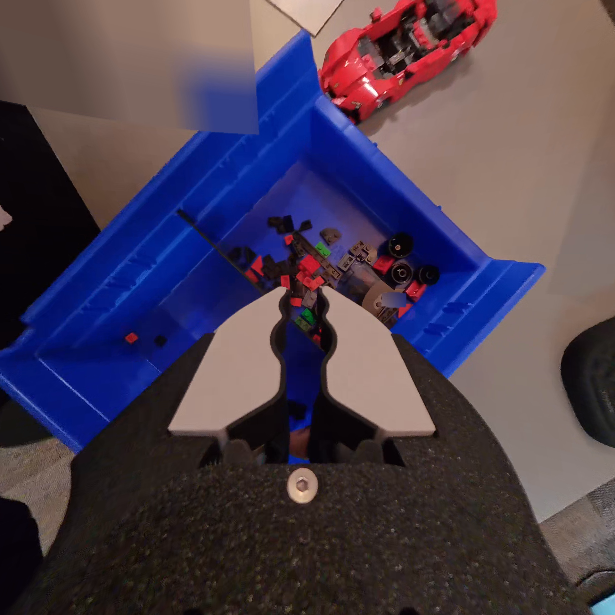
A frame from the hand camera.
In this image, the blue bin located at (332, 139) is behind point (133, 232) by roughly 56 mm.
The distance between the camera and point (454, 399) comes out to 72 mm.
Relative to point (507, 503), point (171, 329) is further back by 202 mm.
The blue bin located at (332, 139) and point (339, 15) sit about 158 mm from each other.
From where the picture was taken, point (339, 15) is about 262 mm away.
